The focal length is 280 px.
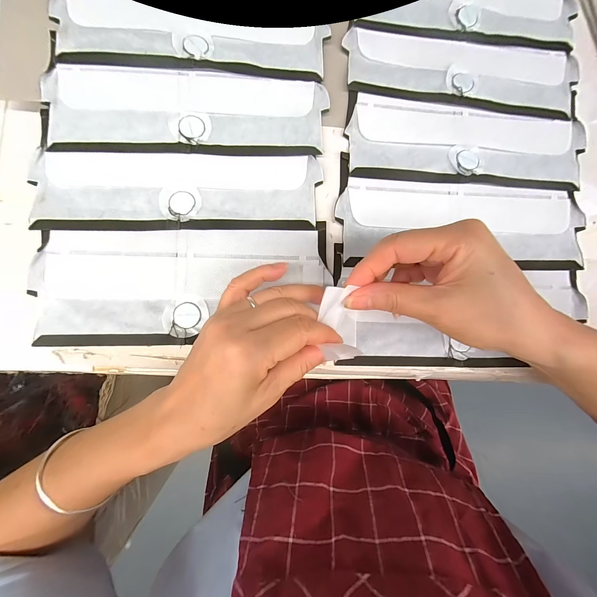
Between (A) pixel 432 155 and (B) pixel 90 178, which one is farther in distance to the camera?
(A) pixel 432 155

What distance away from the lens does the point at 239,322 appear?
170 mm

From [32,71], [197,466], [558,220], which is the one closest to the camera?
[32,71]

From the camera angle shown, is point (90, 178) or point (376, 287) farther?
point (90, 178)

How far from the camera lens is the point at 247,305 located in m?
0.189

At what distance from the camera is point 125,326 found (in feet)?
0.744

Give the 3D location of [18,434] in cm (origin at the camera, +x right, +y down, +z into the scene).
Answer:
(-39.2, 19.0, 38.9)

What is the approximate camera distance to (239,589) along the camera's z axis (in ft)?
0.601

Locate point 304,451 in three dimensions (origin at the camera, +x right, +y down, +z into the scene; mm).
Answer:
(6, 151, 275)

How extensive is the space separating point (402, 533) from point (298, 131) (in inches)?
13.46

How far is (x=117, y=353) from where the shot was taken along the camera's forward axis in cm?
22.6

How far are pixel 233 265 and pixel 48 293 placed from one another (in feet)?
0.480

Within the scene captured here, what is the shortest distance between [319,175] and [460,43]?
209 millimetres

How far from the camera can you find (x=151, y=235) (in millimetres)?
237

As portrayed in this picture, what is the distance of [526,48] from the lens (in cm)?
28.7

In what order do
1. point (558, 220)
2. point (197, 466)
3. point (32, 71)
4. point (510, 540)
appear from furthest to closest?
point (197, 466)
point (558, 220)
point (32, 71)
point (510, 540)

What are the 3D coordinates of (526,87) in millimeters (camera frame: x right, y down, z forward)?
(231, -213, 281)

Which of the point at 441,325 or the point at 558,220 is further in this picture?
the point at 558,220

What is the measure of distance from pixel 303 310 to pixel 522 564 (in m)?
0.235

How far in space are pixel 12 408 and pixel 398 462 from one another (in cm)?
51.7

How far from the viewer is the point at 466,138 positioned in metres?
0.275

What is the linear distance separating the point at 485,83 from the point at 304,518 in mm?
432

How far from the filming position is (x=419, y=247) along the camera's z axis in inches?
6.68
